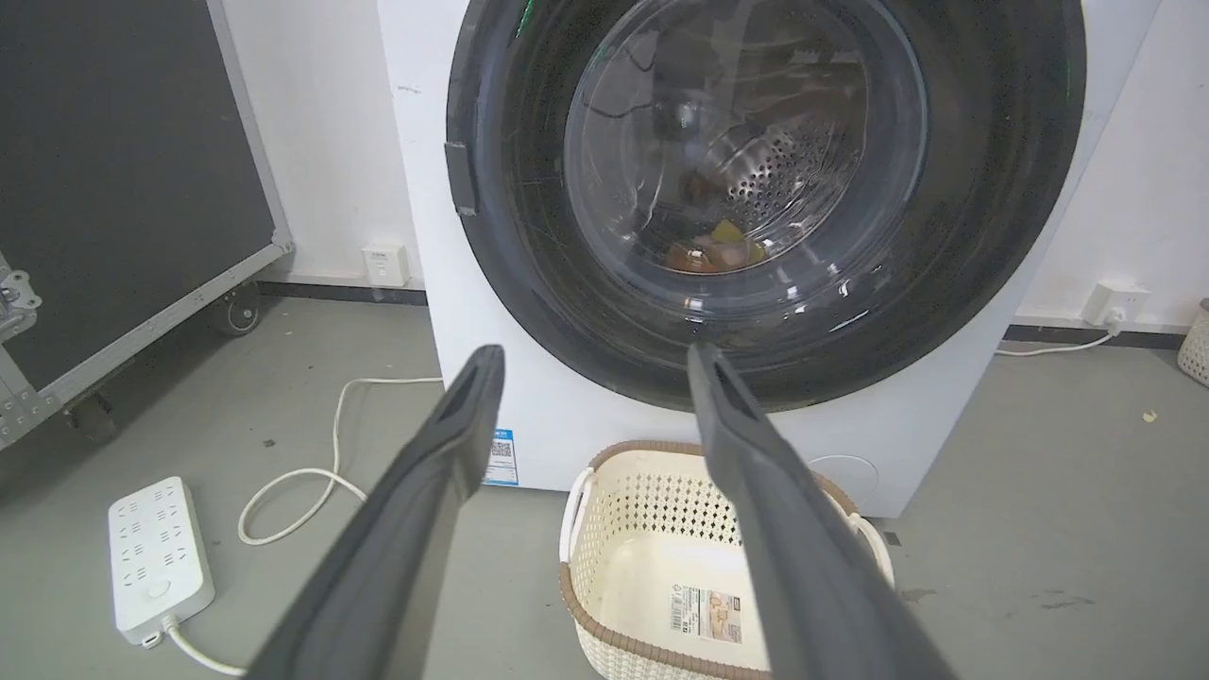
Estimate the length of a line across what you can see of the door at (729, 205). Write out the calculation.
Physical size ≈ 48.4 cm
Opposite edges: (455, 205), (1053, 205)
Size in the image = 1053 − 455 = 598 px
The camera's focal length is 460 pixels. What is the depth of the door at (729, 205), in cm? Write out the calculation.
Depth = focal length × physical size ÷ size in the image = 460 × 48.4 ÷ 598 = 37.2 cm
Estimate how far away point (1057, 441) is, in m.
0.779
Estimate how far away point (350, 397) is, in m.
0.872
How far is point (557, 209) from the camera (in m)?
0.438
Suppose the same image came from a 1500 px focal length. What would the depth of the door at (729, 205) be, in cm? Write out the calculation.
Depth = focal length × physical size ÷ size in the image = 1500 × 48.4 ÷ 598 = 121.4 cm
